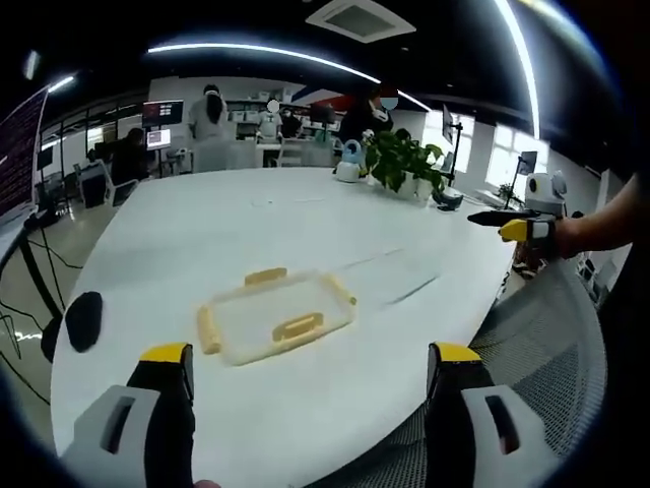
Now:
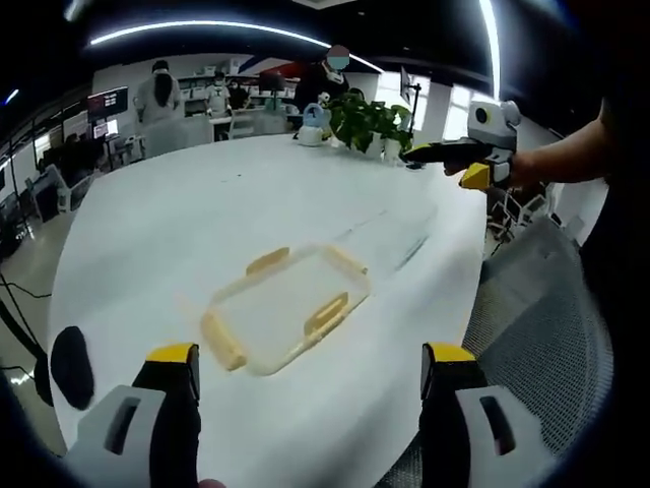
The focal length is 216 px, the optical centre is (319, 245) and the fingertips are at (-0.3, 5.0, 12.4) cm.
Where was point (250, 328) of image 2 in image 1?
[234, 326]
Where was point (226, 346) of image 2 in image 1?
[209, 334]
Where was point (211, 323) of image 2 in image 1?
[204, 315]
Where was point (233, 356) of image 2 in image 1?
[210, 342]
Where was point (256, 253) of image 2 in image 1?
[261, 270]
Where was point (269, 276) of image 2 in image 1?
[266, 290]
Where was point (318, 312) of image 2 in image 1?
[287, 323]
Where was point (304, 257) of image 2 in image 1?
[302, 281]
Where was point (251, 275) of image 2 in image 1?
[249, 285]
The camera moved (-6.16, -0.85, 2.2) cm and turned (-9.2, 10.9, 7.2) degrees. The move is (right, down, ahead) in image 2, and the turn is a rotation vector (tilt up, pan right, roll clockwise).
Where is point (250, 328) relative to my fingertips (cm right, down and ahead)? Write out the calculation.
In image 1: (234, 326)
Lens distortion: large, but it mostly cancels out here
Corrected for the turn = (234, 326) rotated by (9.2, -10.9, -7.2) degrees = (198, 307)
Shift in x = 198 − 250 = -52 px
Pixels from centre = 198 − 319 = -121 px
Depth = (focal length × move right − pixels from centre × move ahead) ÷ shift = (216 × (-6.16) − (-121) × 2.2) ÷ (-52) = (-1330.56 − (-266.2)) ÷ (-52) = -1064.36 ÷ (-52) = 20.5 cm
Right of the camera ≈ -7.2 cm
Down from the camera ≈ 8.5 cm
Offset = (right, down, depth) − fingertips = (-7.2, 8.5, 20.5) − (-0.3, 5.0, 12.4) = (-6.9, 3.5, 8.1) cm
Between the fingers? no
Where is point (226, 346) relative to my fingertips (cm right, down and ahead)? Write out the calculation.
In image 1: (209, 334)
Lens distortion: too large to triangulate
Depth ≈ 16.4 cm
Right of the camera ≈ -8.2 cm
Down from the camera ≈ 8.9 cm
Offset = (right, down, depth) − fingertips = (-8.2, 8.9, 16.4) − (-0.3, 5.0, 12.4) = (-7.9, 3.9, 4.0) cm
Between the fingers? no
